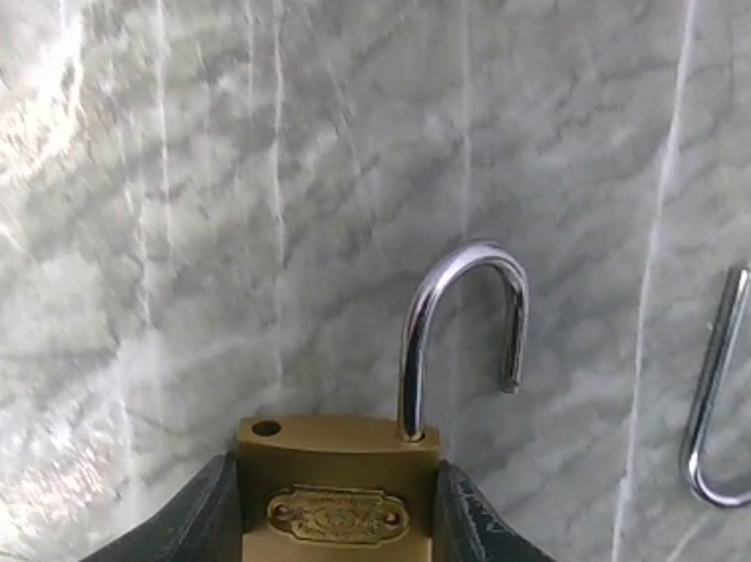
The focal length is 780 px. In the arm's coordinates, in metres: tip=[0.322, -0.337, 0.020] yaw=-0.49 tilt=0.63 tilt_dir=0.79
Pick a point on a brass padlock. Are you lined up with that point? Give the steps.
Brass padlock: at (336, 501)
Where the gripper would land if it went straight down: (346, 478)
Gap right in the image ≈ -0.003 m
Gap up in the image ≈ -0.001 m
Image right, in the arm's axes = (cos(yaw), sin(yaw)) = (cos(-0.49), sin(-0.49)) = (0.882, -0.471)
Image up, in the arm's axes = (-sin(yaw), cos(yaw)) = (0.471, 0.882)
Move = gap right × image right + gap up × image up = -0.003 × (0.882, -0.471) + (-0.001) × (0.471, 0.882) = (-0.003, 0.001) m
Target = tip + move = (0.322, -0.337) + (-0.003, 0.001) = (0.319, -0.336) m
Length of the move = √((-0.003)² + 0.001²) = 0.003 m
Lined up (within 0.02 m)? 0.003 < 0.02, so yes
